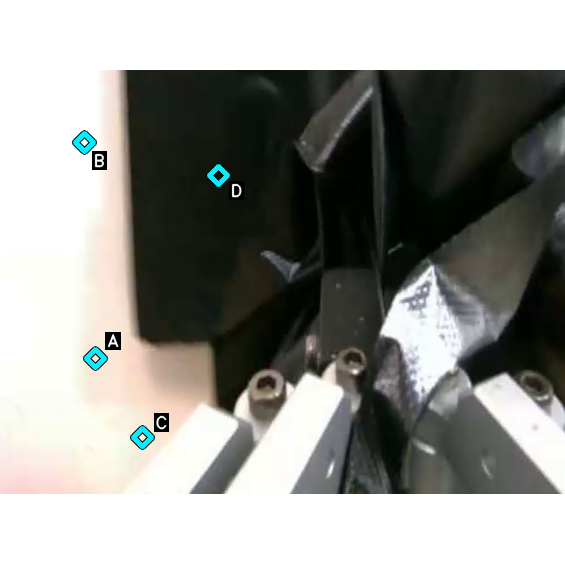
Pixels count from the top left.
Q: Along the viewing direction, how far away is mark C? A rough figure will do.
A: It's 47 centimetres away.
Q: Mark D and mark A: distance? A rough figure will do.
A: Approximately 19 centimetres.
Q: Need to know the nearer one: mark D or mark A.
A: Mark D, by the look of it.
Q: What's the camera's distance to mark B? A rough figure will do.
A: Roughly 31 centimetres.
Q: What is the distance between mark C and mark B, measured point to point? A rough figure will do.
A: Around 25 centimetres.
